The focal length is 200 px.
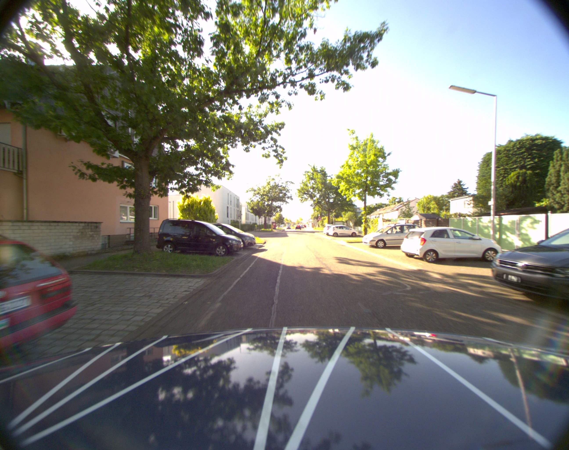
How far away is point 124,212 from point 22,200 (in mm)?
5838

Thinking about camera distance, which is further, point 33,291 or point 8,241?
point 8,241

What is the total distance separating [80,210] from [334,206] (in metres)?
30.8

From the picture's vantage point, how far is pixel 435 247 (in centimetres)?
830

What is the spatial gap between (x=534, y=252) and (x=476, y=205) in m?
13.1

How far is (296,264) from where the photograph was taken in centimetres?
832

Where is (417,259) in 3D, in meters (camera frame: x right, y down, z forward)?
(6.36, 1.55, 9.64)

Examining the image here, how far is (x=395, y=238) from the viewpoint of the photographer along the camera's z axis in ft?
44.1

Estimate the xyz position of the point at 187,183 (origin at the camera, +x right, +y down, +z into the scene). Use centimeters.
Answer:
(-497, -222, 1014)

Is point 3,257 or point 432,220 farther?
point 432,220

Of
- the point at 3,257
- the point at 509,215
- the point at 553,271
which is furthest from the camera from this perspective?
the point at 509,215

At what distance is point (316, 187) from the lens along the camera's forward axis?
3581 centimetres

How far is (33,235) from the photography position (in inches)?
271

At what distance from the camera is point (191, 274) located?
666 centimetres

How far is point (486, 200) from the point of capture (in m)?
13.4

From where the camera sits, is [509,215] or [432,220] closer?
[509,215]

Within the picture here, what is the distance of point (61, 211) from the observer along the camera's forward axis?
10.4m

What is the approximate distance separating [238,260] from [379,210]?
265 feet

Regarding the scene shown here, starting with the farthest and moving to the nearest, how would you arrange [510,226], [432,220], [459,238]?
[432,220] > [510,226] > [459,238]

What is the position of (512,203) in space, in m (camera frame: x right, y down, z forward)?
(14.67, -1.51, 12.90)

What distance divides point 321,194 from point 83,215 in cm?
2993

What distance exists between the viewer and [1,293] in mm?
2051

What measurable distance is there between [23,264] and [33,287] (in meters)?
0.37
